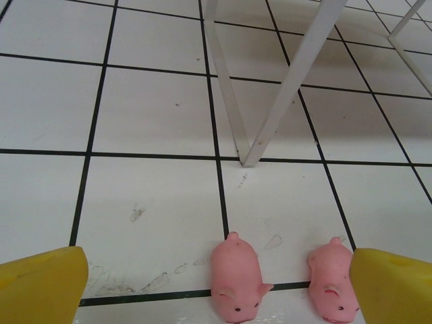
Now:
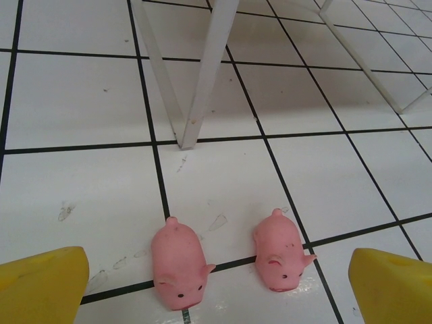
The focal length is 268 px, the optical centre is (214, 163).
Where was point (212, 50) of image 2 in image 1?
[293, 79]
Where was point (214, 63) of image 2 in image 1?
[291, 91]
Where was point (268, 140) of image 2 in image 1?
[328, 165]
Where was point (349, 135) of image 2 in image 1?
[416, 168]
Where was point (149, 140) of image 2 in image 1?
[213, 154]
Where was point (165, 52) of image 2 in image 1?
[233, 72]
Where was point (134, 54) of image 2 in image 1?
[204, 72]
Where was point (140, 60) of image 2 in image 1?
[209, 78]
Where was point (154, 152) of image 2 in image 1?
[217, 167]
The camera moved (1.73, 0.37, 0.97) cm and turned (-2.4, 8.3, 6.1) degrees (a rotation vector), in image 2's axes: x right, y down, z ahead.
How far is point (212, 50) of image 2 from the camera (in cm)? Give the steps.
Same point in image 1: (293, 79)
Lens distortion: small
Without the rotation = (293, 79) rotated by (2.4, -8.3, -6.1) degrees = (243, 63)
Parallax in x = 243 − 212 = 31 px
Pixels from centre = 243 − 214 = 29 px
Depth = (focal length × move right − pixels from centre × move ahead) ÷ parallax = (268 × 1.73 − 29 × 0.97) ÷ 31 = (463.64 − 28.13) ÷ 31 = 435.51 ÷ 31 = 14.0 cm
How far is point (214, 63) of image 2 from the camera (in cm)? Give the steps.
Same point in image 1: (291, 91)
Lens distortion: small
Without the rotation = (291, 91) rotated by (2.4, -8.3, -6.1) degrees = (243, 75)
Parallax in x = 243 − 214 = 29 px
Pixels from centre = 243 − 214 = 29 px
Depth = (focal length × move right − pixels from centre × move ahead) ÷ parallax = (268 × 1.73 − 29 × 0.97) ÷ 29 = (463.64 − 28.13) ÷ 29 = 435.51 ÷ 29 = 15.0 cm
